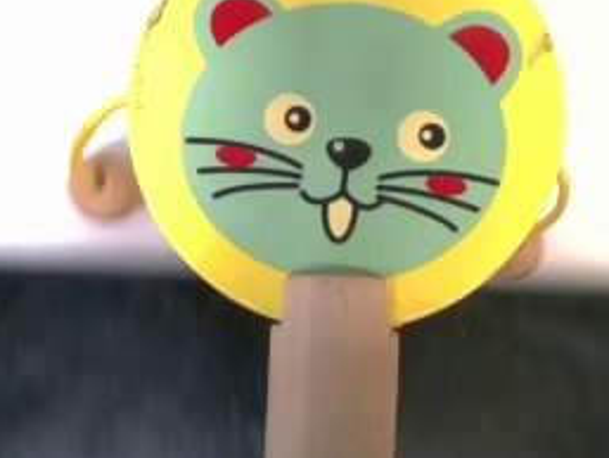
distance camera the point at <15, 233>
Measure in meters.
Its depth is about 0.158 m.
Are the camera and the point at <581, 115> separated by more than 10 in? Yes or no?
No.
